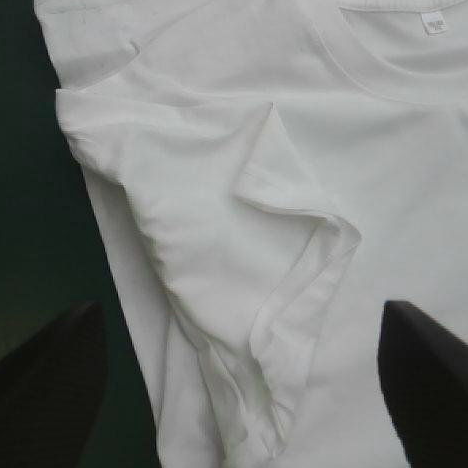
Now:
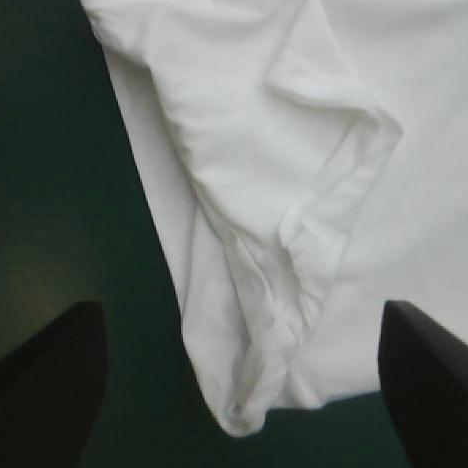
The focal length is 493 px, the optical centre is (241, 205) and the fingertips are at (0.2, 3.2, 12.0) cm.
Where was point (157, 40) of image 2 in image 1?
[130, 160]
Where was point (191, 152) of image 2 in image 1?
[164, 264]
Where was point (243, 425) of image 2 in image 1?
out of view
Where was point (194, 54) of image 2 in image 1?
[166, 170]
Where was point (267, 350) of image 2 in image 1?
[241, 465]
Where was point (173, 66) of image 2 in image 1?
[146, 183]
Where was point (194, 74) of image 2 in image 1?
[166, 189]
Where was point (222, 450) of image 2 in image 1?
out of view
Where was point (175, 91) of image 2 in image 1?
[148, 207]
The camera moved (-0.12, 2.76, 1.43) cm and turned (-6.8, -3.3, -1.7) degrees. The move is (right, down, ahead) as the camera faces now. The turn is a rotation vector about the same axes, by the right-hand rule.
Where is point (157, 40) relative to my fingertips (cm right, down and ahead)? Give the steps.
Match in image 1: (130, 160)
Lens distortion: small
Without the rotation = (130, 160) rotated by (6.8, 3.3, 1.7) degrees = (160, 98)
Disparity in y = 98 - 40 = 58 px
Pixels from centre = 98 - 205 = -107 px
Depth = (focal length * move down - pixels from centre * move ahead) / disparity = (493 * 2.76 - (-107) * 1.43) / 58 = (1360.68 - (-153.01)) / 58 = 1513.69 / 58 = 26.1 cm
Right of the camera = (x - centre x) * depth / focal length = (157 - 241) * 26.1 / 493 = -4.4 cm
Down from the camera = (y - centre y) * depth / focal length = (40 - 205) * 26.1 / 493 = -8.7 cm
From the fingertips = (right, down, depth) - fingertips = (-4.4, -8.7, 26.1) - (0.2, 3.2, 12.0) = (-4.6, -11.9, 14.1) cm
If I closed now, would that point be between the fingertips? no
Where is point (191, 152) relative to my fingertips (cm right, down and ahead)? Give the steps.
Match in image 1: (164, 264)
Lens distortion: small
Without the rotation = (164, 264) rotated by (6.8, 3.3, 1.7) degrees = (192, 203)
Disparity in y = 203 - 152 = 51 px
Pixels from centre = 203 - 205 = -2 px
Depth = (focal length * move down - pixels from centre * move ahead) / disparity = (493 * 2.76 - (-2) * 1.43) / 51 = (1360.68 - (-2.86)) / 51 = 1363.54 / 51 = 26.7 cm
Right of the camera = (x - centre x) * depth / focal length = (191 - 241) * 26.7 / 493 = -2.7 cm
Down from the camera = (y - centre y) * depth / focal length = (152 - 205) * 26.7 / 493 = -2.9 cm
From the fingertips = (right, down, depth) - fingertips = (-2.7, -2.9, 26.7) - (0.2, 3.2, 12.0) = (-2.9, -6.1, 14.7) cm
If I closed now, would that point be between the fingertips? no
